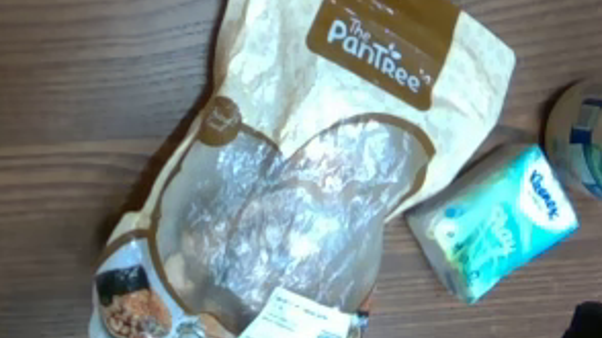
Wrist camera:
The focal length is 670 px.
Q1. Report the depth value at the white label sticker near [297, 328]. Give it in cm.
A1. Approximately 31.6 centimeters.

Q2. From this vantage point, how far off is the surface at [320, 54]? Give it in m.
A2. I'd say 0.308 meters.

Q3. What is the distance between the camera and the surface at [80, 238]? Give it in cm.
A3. That's 32.7 centimeters.

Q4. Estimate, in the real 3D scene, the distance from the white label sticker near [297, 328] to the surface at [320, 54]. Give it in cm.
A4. Looks like 12.7 centimeters.

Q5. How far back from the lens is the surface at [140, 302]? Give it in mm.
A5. Looks like 304 millimeters.

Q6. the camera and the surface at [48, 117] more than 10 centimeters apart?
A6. Yes

